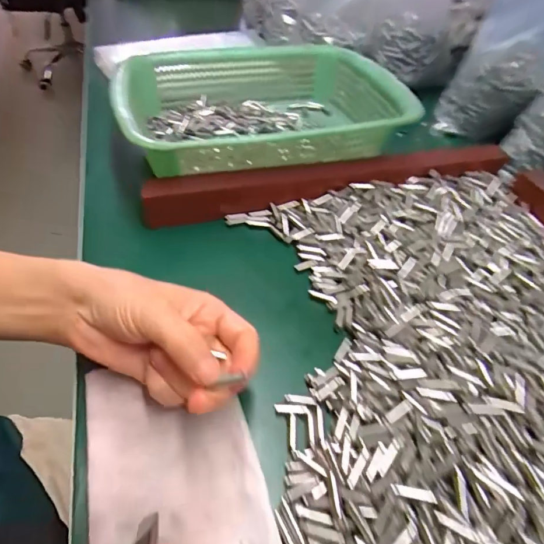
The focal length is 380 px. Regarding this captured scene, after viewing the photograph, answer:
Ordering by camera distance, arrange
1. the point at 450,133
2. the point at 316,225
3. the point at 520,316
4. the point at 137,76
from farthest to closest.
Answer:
the point at 450,133 > the point at 137,76 > the point at 316,225 > the point at 520,316

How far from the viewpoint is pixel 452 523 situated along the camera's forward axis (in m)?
0.20

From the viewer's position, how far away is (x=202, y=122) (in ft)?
1.34

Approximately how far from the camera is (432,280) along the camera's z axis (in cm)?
32.3

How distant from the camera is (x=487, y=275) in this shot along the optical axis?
1.081ft

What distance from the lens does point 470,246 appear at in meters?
0.35

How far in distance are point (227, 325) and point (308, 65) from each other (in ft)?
1.38

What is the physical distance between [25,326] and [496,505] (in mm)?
281

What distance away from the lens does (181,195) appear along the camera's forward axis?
1.090 feet

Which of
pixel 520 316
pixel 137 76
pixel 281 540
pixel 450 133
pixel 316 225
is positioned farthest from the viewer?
pixel 450 133

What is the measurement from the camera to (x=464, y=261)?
33.8cm

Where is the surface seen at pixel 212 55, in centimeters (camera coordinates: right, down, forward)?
(-7.4, -27.0, 46.6)

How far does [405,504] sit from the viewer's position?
206mm

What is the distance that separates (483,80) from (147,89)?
422 millimetres

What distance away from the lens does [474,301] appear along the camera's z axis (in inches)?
12.18

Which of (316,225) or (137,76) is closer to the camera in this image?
(316,225)

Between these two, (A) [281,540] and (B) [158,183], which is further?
(B) [158,183]

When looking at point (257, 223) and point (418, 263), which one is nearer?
point (418, 263)

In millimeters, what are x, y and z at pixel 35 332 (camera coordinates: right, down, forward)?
(-146, 37, 234)

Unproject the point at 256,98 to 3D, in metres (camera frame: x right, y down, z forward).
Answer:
(-0.021, -0.239, 0.518)

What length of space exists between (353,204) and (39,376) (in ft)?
1.25

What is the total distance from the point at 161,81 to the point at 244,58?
10.9 cm
